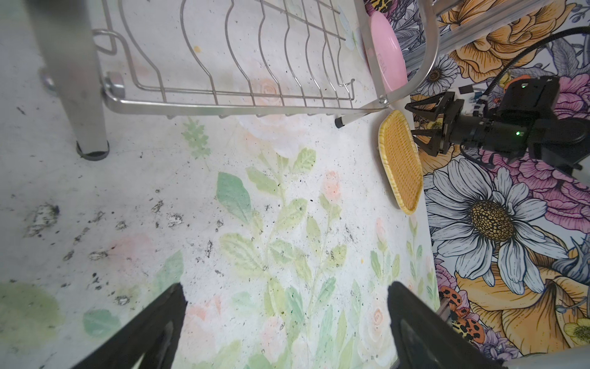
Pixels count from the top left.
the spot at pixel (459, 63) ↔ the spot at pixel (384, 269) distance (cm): 65.5
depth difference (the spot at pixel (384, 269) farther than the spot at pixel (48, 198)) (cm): 26.1
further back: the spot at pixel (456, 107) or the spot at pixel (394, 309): spot at pixel (456, 107)
